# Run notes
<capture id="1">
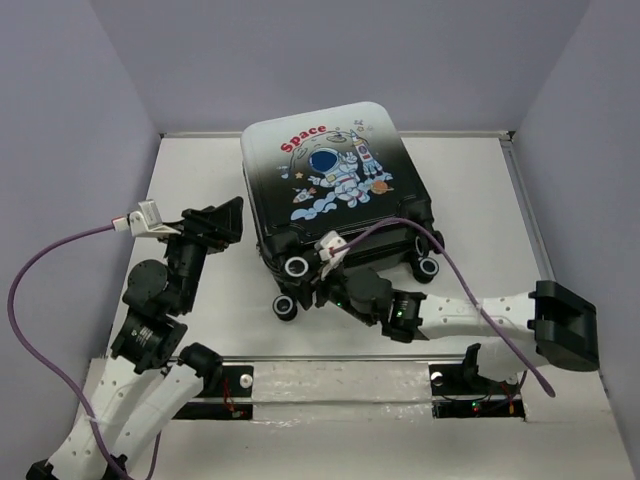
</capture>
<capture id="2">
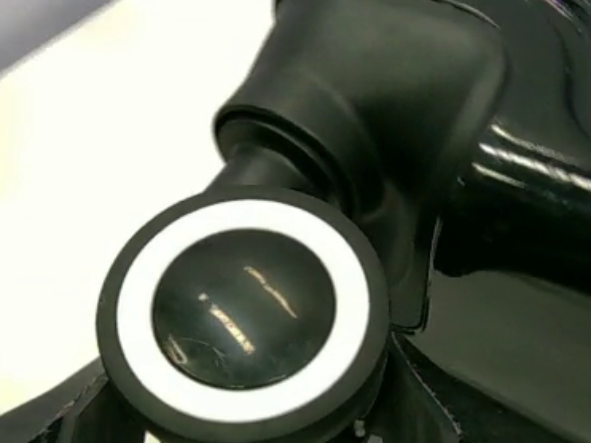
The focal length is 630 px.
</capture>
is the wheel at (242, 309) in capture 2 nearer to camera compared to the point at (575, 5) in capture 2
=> Yes.
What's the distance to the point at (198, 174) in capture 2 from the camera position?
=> The point at (198, 174) in capture 2 is at a depth of 437 mm.
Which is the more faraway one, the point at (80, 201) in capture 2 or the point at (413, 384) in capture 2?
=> As for the point at (80, 201) in capture 2 and the point at (413, 384) in capture 2, the farther away is the point at (80, 201) in capture 2.
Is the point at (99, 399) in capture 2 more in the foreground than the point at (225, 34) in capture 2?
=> Yes.
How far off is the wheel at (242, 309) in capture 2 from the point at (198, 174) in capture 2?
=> In the real scene, the point at (198, 174) in capture 2 and the wheel at (242, 309) in capture 2 are separated by 333 mm, point to point.
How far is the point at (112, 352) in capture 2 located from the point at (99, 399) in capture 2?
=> The vector from the point at (112, 352) in capture 2 to the point at (99, 399) in capture 2 has a length of 9 mm.
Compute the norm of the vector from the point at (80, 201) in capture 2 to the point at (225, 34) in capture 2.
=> The segment joining the point at (80, 201) in capture 2 and the point at (225, 34) in capture 2 has a length of 185 mm.
